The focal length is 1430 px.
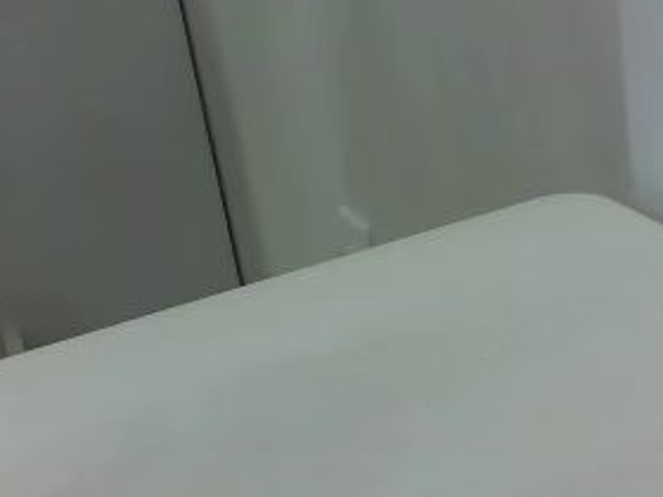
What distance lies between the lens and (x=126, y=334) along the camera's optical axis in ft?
2.416

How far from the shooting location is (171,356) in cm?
70.8

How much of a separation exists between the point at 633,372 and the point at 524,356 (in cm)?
5.2

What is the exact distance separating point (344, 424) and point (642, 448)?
0.128 m

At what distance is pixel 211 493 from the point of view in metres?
0.583

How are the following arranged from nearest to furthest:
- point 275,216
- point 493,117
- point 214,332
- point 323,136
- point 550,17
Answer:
point 214,332 < point 550,17 < point 493,117 < point 323,136 < point 275,216

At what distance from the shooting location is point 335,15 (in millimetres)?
1623

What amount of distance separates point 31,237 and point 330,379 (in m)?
1.742

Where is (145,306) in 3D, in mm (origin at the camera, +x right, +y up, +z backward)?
(-317, -99, -2438)

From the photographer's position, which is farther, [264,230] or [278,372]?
[264,230]

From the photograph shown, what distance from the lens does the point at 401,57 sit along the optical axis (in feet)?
4.831

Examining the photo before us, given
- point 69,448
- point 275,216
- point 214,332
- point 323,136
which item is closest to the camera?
point 69,448

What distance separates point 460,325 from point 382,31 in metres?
0.850

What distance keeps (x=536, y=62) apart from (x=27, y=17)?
1218 millimetres

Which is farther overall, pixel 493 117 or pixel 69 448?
pixel 493 117

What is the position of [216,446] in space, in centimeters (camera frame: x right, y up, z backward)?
(-5.0, -8.6, -61.9)

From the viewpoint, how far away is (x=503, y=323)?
2.265ft

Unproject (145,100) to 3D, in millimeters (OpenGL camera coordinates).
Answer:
(-300, 239, -2315)

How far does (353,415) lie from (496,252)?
0.586ft

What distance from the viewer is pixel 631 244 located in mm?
752

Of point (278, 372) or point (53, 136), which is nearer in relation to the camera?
point (278, 372)

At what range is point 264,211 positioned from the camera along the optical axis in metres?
2.167

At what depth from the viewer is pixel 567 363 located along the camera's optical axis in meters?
0.644
